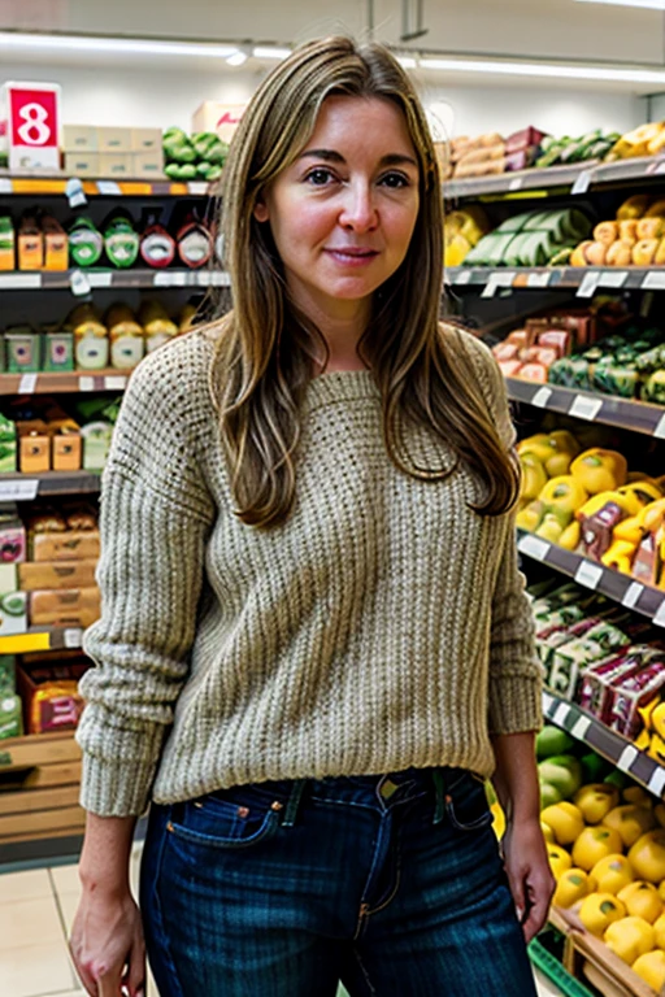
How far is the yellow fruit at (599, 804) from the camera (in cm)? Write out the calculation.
Edges: (574, 800), (619, 800)
Real span: about 11.6 cm
Apparent span = 619 - 574 = 45 px
Focal length: about 1180 px
Depth = focal length * real span / apparent span = 1180 * 11.6 / 45 = 304.2 cm
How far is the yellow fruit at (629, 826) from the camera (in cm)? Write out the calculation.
Edges: (620, 839), (651, 809)
Real span: about 10.7 cm
Apparent span = sqrt((651 - 620)^2 + (839 - 809)^2) = 43 px
Depth = focal length * real span / apparent span = 1180 * 10.7 / 43 = 293.6 cm
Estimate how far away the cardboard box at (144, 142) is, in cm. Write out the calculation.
Edges: (130, 140), (162, 140)
Real span: about 9.8 cm
Apparent span = 162 - 130 = 32 px
Depth = focal length * real span / apparent span = 1180 * 9.8 / 32 = 361.4 cm
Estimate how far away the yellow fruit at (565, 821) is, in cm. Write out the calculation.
Edges: (562, 801), (562, 846)
Real span: about 11.3 cm
Apparent span = 846 - 801 = 45 px
Depth = focal length * real span / apparent span = 1180 * 11.3 / 45 = 296.3 cm
